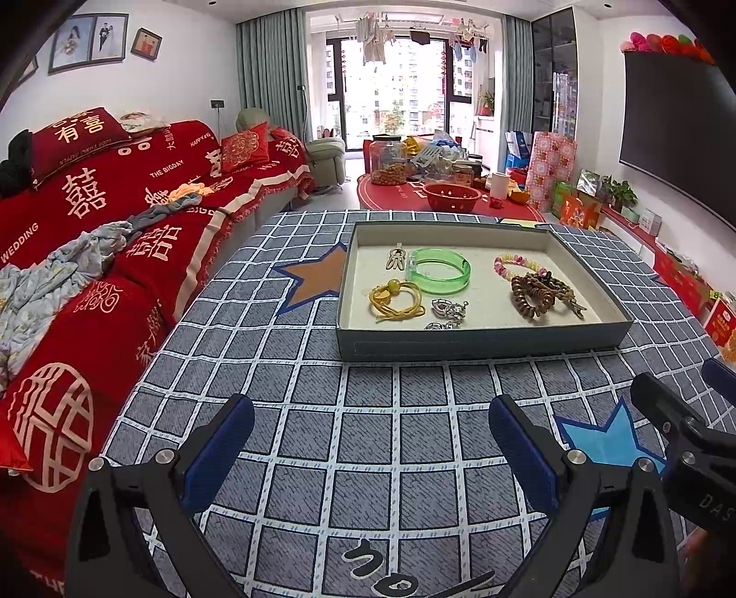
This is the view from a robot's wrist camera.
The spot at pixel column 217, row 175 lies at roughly 162 centimetres from the camera.
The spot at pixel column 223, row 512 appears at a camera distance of 12 centimetres.
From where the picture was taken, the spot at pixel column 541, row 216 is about 83 centimetres away.
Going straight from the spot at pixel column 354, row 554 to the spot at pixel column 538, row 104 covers 366 centimetres.
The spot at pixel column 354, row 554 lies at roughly 11 centimetres from the camera.
